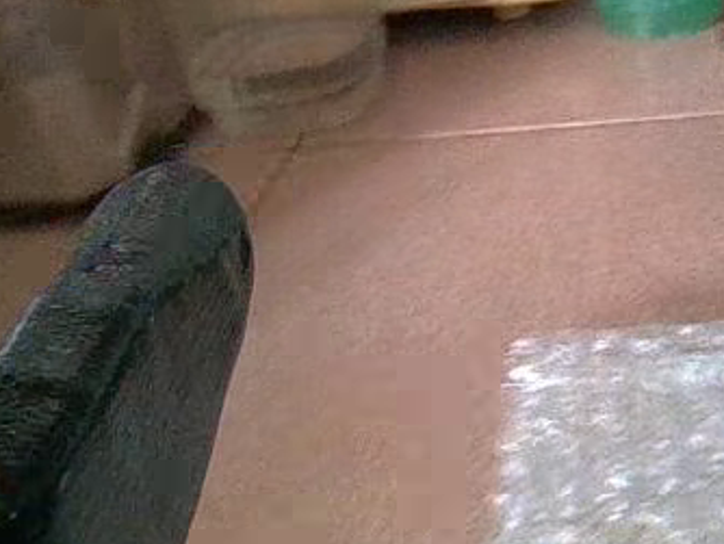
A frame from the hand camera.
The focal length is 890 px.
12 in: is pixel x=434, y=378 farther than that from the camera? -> no
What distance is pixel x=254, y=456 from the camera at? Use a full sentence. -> The range from the camera to pixel x=254, y=456 is 22.5 cm.
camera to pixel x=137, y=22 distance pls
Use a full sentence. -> Relative to the camera, pixel x=137, y=22 sits at a depth of 34.1 cm.
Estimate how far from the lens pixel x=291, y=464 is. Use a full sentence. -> In this image, the depth of pixel x=291, y=464 is roughly 21.9 cm.
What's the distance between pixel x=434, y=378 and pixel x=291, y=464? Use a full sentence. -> Between pixel x=434, y=378 and pixel x=291, y=464, the distance is 4.1 cm.
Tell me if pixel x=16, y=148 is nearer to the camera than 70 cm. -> yes
